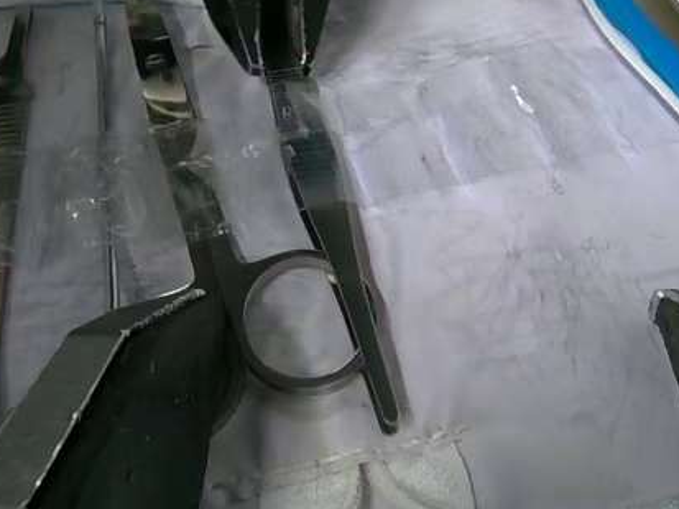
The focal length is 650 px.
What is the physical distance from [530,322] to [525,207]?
0.025 metres

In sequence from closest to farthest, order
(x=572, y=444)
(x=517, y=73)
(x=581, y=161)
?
(x=572, y=444), (x=581, y=161), (x=517, y=73)

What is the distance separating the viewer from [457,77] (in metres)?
0.145

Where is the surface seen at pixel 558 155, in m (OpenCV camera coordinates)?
(0.043, -0.020, 0.125)

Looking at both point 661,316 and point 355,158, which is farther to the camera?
point 355,158

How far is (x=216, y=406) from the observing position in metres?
0.094

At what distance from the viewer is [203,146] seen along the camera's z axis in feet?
0.443

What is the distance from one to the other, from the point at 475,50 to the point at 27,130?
102 millimetres

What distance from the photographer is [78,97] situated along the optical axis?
14.9 centimetres

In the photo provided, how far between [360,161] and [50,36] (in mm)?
92

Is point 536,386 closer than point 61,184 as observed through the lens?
Yes

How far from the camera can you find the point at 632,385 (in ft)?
0.305

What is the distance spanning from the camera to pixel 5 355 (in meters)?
0.105

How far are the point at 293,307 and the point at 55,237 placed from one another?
0.158 ft

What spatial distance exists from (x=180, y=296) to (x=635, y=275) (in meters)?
0.073

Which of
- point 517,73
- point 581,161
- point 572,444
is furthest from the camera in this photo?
point 517,73

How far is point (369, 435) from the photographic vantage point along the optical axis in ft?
0.301

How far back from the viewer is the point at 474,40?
0.506ft

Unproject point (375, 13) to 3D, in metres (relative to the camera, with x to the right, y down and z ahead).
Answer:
(0.009, -0.061, 0.163)

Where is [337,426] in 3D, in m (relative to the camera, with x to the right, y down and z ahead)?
(0.000, 0.025, 0.093)

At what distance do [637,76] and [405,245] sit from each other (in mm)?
71

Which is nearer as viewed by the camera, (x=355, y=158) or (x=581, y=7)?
(x=355, y=158)

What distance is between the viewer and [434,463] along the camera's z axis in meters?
0.088
